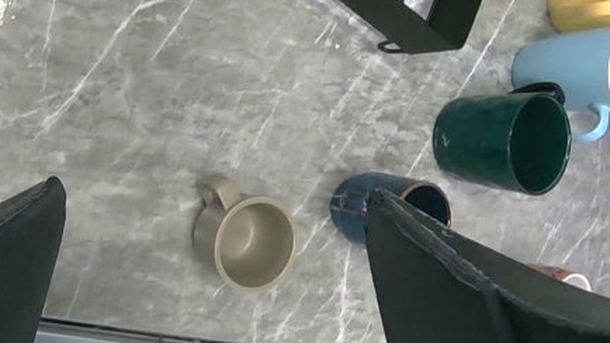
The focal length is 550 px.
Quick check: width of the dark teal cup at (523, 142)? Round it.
8 cm.
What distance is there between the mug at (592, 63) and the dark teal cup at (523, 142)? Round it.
9 cm.
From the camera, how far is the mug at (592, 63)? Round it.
49 cm.
